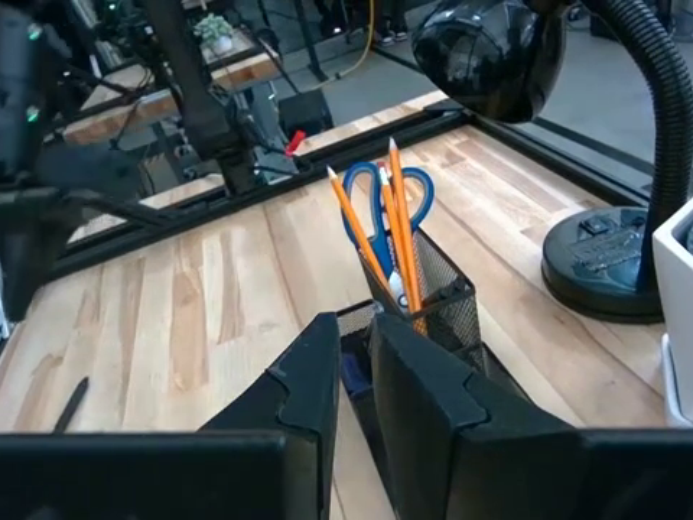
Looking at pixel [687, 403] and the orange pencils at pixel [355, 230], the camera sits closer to pixel [687, 403].
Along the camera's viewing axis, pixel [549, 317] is 40.8 centimetres out.
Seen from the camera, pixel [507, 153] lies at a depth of 64.4 centimetres.
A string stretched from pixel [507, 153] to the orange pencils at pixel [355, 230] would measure 36.2 centimetres.
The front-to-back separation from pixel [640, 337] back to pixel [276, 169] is 36.5 centimetres.
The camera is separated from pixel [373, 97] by 327.7 centimetres.
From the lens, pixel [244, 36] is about 188.5 centimetres away.
